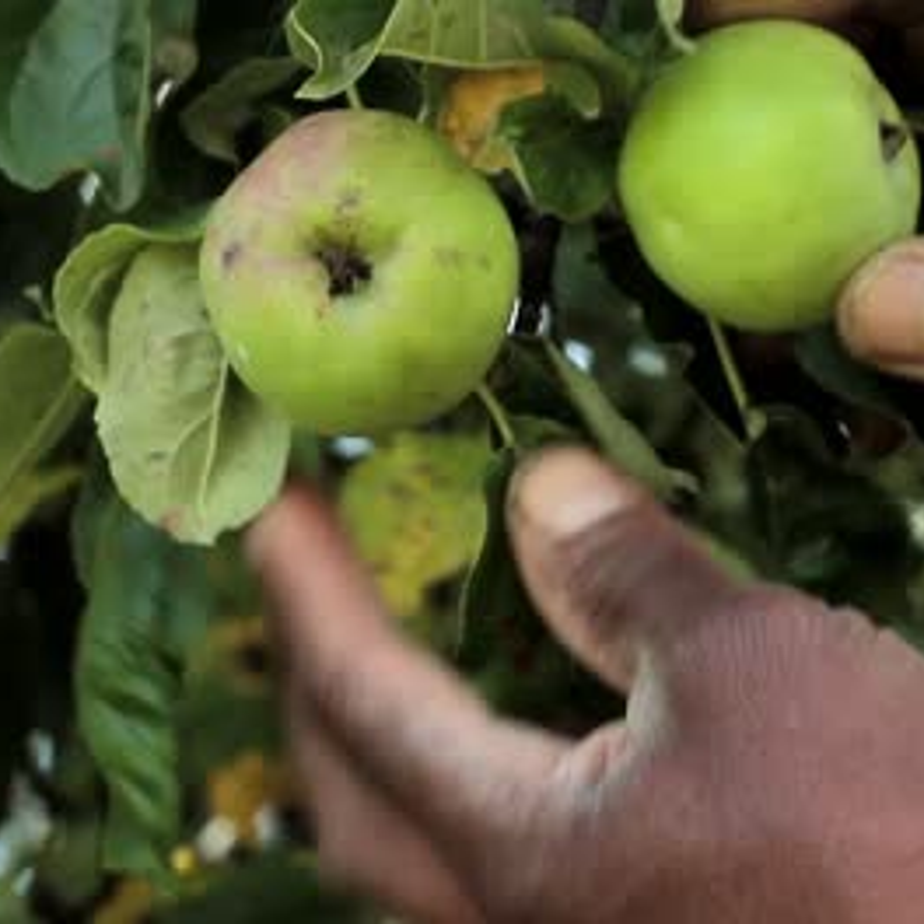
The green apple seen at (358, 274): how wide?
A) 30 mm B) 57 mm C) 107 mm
B) 57 mm
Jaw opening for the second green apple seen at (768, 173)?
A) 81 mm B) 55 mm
B) 55 mm
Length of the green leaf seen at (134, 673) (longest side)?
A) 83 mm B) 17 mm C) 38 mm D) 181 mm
A) 83 mm
